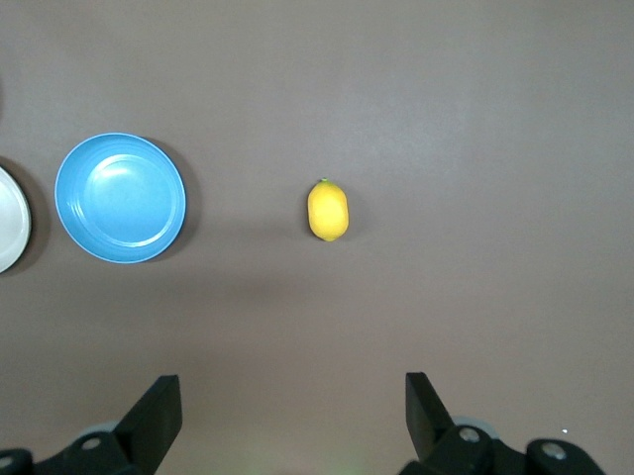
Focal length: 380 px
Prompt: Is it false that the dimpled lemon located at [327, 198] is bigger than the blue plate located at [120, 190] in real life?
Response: yes

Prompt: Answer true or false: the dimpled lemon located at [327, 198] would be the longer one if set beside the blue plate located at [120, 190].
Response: false

